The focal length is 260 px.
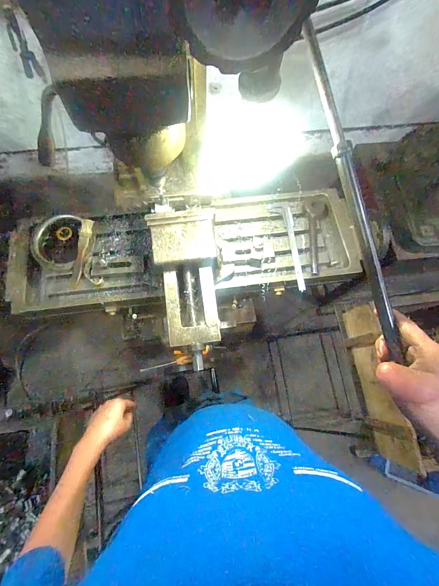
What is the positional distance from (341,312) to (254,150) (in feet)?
1.628

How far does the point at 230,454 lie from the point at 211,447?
0.034 metres

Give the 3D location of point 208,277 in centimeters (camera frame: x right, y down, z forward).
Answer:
(-2.3, -3.0, 51.5)

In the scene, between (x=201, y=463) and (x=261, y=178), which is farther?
(x=261, y=178)

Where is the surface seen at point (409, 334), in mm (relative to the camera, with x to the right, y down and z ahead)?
(213, 47, 298)

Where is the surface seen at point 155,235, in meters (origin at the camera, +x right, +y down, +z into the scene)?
(-0.124, -0.109, 0.502)

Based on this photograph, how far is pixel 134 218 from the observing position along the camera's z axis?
2.130ft

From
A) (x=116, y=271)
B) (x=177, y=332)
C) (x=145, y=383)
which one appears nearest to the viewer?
(x=177, y=332)

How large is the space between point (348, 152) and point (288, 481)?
34.3 cm

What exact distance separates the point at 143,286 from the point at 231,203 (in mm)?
315

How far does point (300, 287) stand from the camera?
0.619 m

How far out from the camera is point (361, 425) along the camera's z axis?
0.694 meters

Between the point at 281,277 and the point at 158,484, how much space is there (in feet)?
1.612

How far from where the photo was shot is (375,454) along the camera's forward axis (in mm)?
657

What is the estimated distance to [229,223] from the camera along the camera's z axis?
2.186ft

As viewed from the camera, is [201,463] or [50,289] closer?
[201,463]

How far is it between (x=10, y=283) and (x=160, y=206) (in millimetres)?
392

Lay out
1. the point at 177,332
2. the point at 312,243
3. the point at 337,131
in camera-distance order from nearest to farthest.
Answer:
the point at 337,131 → the point at 177,332 → the point at 312,243

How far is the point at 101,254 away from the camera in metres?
0.606

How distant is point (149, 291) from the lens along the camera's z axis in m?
0.609

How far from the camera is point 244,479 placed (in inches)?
10.09

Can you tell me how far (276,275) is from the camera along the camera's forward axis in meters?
0.640
